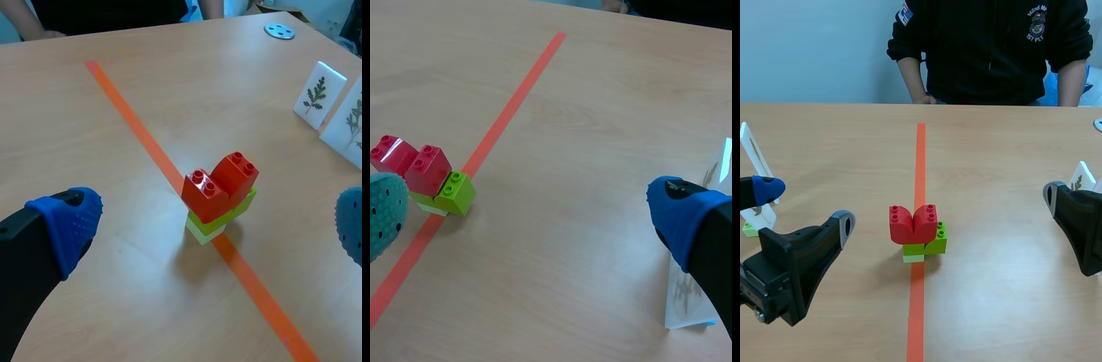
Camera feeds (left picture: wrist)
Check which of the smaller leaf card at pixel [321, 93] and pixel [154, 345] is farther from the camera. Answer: smaller leaf card at pixel [321, 93]
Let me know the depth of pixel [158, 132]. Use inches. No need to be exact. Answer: 16
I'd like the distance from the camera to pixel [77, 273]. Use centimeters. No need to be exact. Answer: 29
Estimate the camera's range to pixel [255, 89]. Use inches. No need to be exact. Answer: 20
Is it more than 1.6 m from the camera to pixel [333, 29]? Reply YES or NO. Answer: YES.
